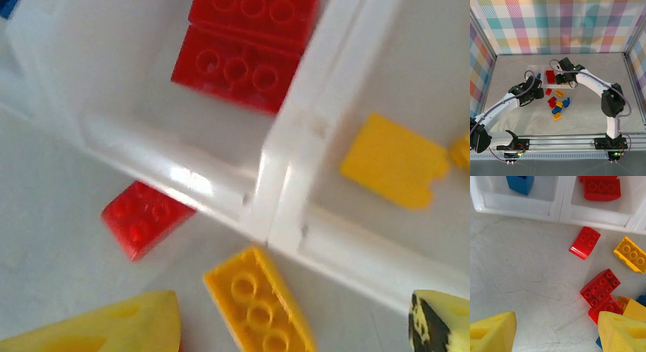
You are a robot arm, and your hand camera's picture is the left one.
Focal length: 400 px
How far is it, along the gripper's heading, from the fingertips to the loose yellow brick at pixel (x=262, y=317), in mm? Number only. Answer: 75
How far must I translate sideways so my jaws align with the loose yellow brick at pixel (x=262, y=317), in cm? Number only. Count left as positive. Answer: +1.4
